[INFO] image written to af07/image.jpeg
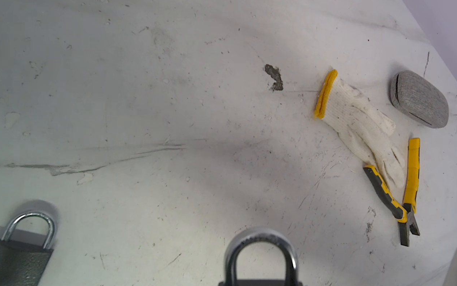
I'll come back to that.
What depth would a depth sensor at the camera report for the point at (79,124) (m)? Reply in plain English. The camera is 0.203 m from the point at (79,124).
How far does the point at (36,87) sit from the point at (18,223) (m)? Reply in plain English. Roughly 0.088 m in a straight line.
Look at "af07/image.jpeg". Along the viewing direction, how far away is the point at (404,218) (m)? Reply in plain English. About 0.351 m.
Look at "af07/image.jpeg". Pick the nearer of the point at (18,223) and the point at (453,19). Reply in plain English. The point at (18,223) is in front.
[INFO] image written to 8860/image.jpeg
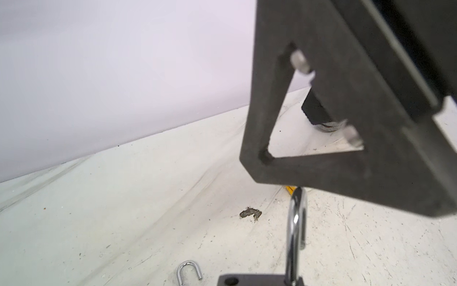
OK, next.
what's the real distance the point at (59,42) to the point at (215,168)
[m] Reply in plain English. roughly 0.313 m
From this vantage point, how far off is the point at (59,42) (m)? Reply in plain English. 0.454 m, roughly.
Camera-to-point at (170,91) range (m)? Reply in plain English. Approximately 0.543 m.
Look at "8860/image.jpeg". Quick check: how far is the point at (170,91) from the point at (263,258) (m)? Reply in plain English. Somewhere around 0.378 m.
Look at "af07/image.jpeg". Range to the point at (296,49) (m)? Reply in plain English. Around 0.302 m.
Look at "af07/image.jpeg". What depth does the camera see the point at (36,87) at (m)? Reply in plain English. Roughly 0.196 m.
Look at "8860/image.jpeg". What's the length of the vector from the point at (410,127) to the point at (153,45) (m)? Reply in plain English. About 0.507 m apart.
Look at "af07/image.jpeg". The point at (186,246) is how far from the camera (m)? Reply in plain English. Maybe 0.225 m.
